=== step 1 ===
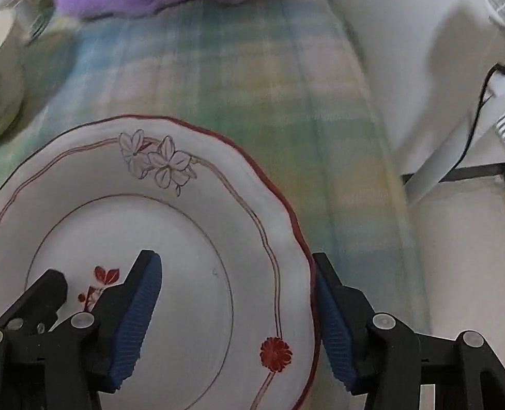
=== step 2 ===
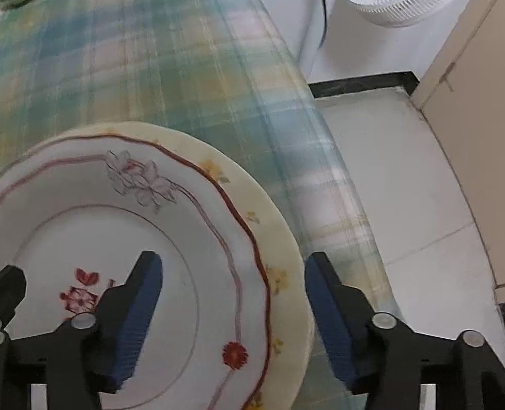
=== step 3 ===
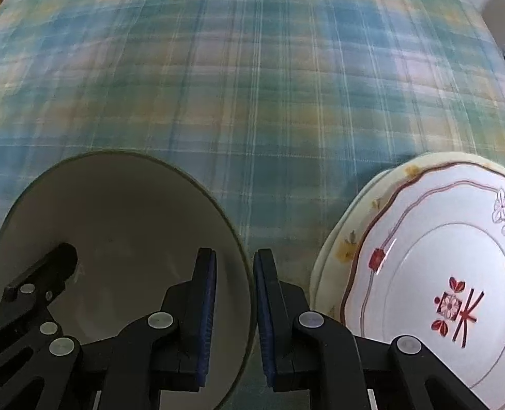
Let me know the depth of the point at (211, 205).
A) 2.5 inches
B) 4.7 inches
B
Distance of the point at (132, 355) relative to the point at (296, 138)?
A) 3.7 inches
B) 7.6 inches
B
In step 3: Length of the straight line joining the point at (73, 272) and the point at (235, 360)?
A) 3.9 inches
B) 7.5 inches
A
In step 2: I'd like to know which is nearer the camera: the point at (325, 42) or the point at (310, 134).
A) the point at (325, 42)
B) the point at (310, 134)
B
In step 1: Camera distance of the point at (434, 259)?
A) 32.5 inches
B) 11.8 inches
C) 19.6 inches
A
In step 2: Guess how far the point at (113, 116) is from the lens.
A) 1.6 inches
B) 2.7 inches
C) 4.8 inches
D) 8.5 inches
D
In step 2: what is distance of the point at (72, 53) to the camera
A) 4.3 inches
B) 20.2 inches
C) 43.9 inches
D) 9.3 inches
D
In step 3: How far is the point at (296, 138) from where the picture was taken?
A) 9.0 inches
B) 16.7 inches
A
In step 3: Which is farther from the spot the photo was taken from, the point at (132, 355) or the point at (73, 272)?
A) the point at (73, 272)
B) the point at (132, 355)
A
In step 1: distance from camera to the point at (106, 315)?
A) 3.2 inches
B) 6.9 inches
A
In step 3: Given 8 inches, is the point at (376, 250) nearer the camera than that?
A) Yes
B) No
A
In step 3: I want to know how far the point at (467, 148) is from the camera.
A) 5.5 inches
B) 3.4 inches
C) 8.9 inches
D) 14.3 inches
C
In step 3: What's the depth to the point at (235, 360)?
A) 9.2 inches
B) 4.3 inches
B
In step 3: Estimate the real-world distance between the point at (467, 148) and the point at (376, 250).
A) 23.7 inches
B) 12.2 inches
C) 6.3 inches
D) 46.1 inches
C
